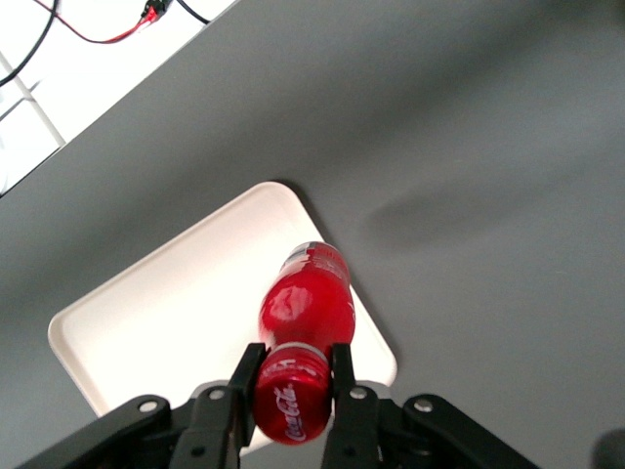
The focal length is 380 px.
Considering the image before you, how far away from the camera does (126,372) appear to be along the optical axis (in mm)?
461

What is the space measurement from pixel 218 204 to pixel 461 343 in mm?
304

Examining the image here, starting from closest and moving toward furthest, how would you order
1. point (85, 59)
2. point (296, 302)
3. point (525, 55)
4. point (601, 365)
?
point (296, 302) → point (525, 55) → point (601, 365) → point (85, 59)

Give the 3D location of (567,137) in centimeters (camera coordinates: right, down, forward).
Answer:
(24.1, -9.4, 35.8)

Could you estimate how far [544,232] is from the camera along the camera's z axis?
374mm

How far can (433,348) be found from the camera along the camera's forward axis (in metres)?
0.408

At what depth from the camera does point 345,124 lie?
383mm

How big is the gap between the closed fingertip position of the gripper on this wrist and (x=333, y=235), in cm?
25.4

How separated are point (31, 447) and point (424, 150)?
0.628m

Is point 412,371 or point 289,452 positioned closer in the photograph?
point 412,371

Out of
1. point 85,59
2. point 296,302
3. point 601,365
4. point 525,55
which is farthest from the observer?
point 85,59

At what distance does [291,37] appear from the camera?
37.8 cm

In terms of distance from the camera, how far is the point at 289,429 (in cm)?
11.8

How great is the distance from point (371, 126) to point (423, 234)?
12.3 centimetres

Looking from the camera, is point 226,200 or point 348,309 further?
point 226,200

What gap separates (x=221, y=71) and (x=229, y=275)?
0.218m

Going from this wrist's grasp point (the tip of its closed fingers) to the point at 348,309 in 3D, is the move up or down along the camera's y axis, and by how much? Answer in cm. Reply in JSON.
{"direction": "up", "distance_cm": 2.0}

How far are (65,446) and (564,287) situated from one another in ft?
1.400

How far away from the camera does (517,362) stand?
39.8 centimetres

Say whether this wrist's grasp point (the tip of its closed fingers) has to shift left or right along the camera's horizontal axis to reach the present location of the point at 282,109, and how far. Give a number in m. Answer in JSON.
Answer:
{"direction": "left", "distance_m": 0.026}

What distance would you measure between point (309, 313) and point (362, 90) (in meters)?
0.286

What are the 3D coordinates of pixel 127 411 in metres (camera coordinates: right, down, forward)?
(-0.052, 0.048, 0.102)

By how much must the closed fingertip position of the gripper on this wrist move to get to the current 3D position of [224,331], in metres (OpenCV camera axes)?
(-0.097, 0.058, 0.279)

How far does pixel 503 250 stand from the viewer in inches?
15.05

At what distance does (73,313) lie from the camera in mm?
459

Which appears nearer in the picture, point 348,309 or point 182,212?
point 348,309

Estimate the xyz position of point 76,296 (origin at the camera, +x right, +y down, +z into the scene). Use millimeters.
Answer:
(-294, 75, 456)
